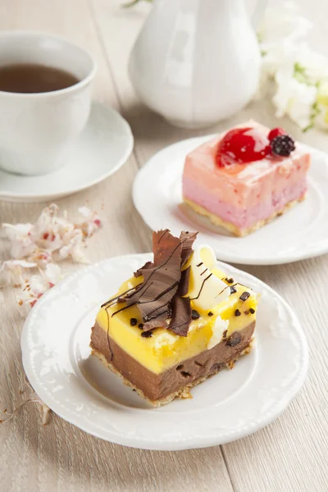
What is the longest measurement of the round white plate at column 122, row 404?
1: 4 inches
2: 6 inches
Answer:
2: 6 inches
Would you mind estimating how wide the chocolate cake slice at column 174, row 321 is?
1: 2 inches
2: 6 inches
3: 12 inches
4: 3 inches
Answer:
4: 3 inches
Could you tell me how far apart the chocolate cake slice at column 174, row 321 and the pink cake slice at column 243, row 185 really are?
1: 7 inches
2: 12 inches
Answer:
1: 7 inches
Need the closer of the pink cake slice at column 243, row 185 and the chocolate shaving at column 164, row 284 to the camera.
1: the chocolate shaving
2: the pink cake slice
Answer:
1: the chocolate shaving
